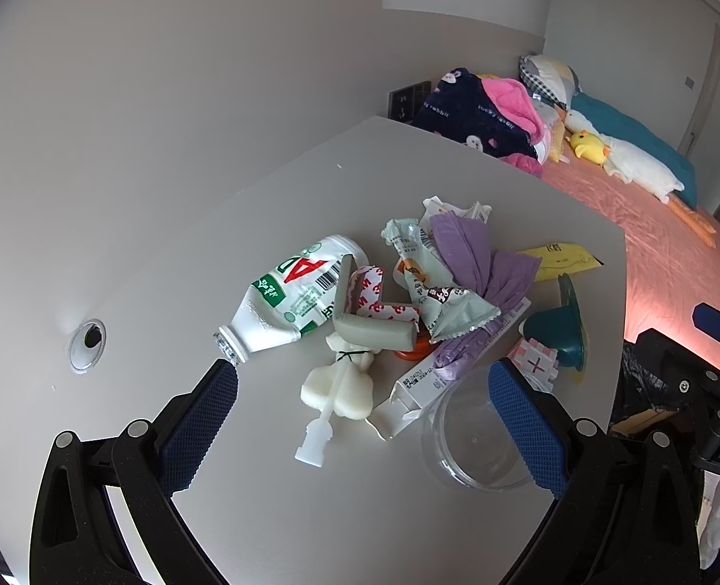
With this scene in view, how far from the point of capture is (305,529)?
0.530 feet

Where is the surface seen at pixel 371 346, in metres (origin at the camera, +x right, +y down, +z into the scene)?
(0.008, 0.036, 0.205)

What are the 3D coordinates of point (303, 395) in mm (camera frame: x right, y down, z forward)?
(-38, 69, 196)

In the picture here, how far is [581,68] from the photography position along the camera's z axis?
1573 millimetres

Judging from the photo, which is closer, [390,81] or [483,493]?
[483,493]

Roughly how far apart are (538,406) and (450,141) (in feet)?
1.634

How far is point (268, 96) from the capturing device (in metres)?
0.317

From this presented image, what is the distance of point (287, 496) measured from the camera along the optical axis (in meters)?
0.175

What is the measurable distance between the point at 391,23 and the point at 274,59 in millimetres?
265

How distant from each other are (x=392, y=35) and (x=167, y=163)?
44.3cm

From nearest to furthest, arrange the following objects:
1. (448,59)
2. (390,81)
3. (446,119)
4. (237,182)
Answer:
(237,182), (390,81), (446,119), (448,59)

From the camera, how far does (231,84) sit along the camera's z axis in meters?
0.265

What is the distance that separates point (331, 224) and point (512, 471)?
0.971 feet

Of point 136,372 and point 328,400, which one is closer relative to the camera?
point 328,400

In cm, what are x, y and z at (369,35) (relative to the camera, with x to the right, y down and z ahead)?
(1.4, -41.6, 37.1)

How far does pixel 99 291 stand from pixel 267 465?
0.869 feet

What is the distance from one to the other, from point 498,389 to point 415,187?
12.82 inches

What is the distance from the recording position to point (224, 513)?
162 mm

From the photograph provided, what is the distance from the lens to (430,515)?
169 mm

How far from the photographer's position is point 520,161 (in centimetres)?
48.3

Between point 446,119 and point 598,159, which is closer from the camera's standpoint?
point 446,119

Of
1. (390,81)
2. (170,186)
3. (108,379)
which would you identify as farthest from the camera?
(390,81)

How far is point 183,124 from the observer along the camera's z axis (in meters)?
0.251
